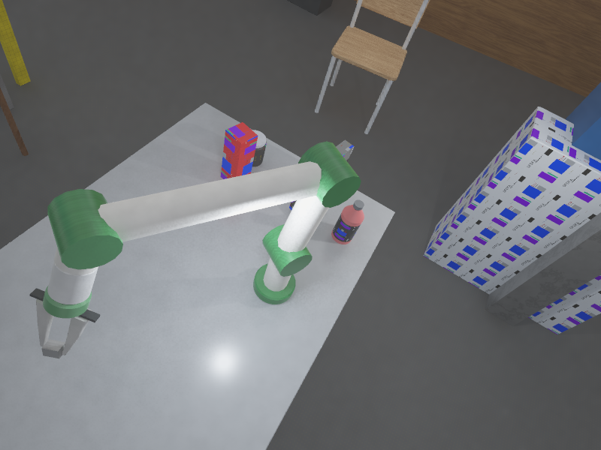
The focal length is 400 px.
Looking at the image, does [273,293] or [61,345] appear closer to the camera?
[61,345]

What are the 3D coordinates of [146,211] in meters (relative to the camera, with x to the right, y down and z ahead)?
(-0.249, -0.021, 0.645)

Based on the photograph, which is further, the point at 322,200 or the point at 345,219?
the point at 345,219

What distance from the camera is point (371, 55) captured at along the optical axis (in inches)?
98.70

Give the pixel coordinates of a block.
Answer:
[53,349]

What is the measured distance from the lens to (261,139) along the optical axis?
132.1 centimetres

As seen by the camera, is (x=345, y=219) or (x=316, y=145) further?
(x=345, y=219)

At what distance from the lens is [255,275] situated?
3.609 feet

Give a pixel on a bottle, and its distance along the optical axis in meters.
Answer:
(348, 223), 1.188 meters

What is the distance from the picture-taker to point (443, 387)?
5.964ft

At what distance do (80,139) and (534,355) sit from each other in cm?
265.1

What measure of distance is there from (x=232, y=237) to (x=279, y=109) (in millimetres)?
1729

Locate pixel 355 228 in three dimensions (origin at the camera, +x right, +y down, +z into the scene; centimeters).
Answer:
(16.8, 1.0, 120.8)

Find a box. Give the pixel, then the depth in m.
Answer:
(238, 151), 1.171 m

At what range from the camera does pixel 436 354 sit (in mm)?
1908

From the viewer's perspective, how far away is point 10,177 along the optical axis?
76.24 inches

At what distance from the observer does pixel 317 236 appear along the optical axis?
1270 mm

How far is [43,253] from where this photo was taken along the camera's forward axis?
1.033 meters

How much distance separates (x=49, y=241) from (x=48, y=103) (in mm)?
1615

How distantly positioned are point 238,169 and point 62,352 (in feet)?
2.221
